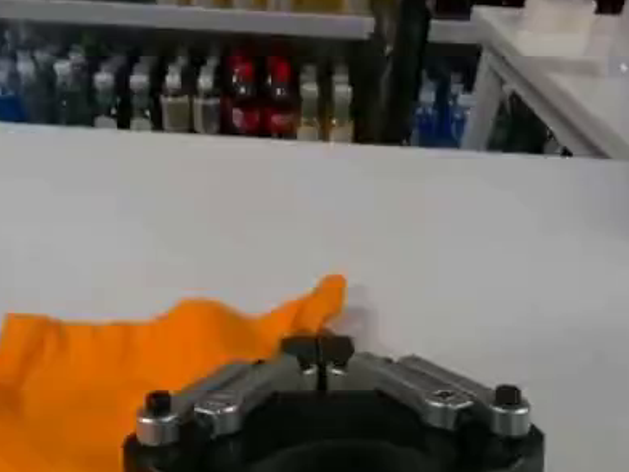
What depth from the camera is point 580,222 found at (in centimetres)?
33.5

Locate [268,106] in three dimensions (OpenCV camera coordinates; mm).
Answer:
(-98, -274, 1126)

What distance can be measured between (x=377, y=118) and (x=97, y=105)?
60.5cm

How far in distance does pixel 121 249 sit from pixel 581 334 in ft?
0.763

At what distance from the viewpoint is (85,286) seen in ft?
0.828

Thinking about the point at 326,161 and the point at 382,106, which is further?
the point at 382,106

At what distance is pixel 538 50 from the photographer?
0.698 metres

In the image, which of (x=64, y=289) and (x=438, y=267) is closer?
(x=64, y=289)

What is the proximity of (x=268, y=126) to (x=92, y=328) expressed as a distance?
3.112 ft

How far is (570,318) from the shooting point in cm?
26.0

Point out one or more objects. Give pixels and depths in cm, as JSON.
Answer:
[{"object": "T-shirt", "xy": [24, 392], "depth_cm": 20.1}]

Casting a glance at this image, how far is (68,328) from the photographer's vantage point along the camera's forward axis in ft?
0.749

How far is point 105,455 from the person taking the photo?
0.181 metres

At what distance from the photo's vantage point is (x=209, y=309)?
237 millimetres

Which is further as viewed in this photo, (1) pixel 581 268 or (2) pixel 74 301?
(1) pixel 581 268

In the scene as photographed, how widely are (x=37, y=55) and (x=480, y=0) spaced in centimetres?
93.0

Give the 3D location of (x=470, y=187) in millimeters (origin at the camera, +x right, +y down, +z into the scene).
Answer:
(106, -33, 363)

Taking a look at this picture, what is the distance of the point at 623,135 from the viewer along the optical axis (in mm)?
466
